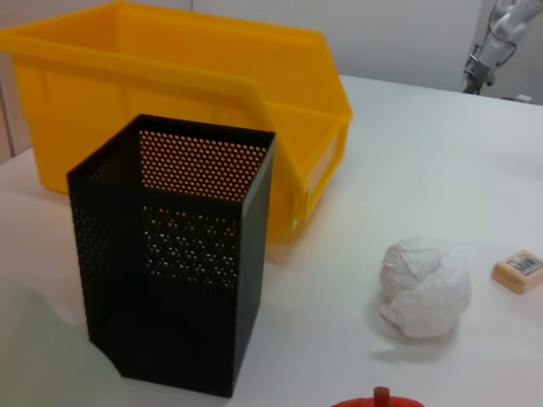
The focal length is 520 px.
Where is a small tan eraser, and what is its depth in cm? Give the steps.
Location: (519, 273)
Opposite edges: (512, 256), (528, 289)
Size in the image = √((528 - 512)² + (289 - 256)²) = 37 px
Physical size ≈ 2.4 cm
Depth = focal length · physical size / size in the image = 520 · 2.4 / 37 = 33.7 cm
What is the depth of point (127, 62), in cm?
30.2
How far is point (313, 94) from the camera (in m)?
0.408
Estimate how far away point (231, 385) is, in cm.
24.3
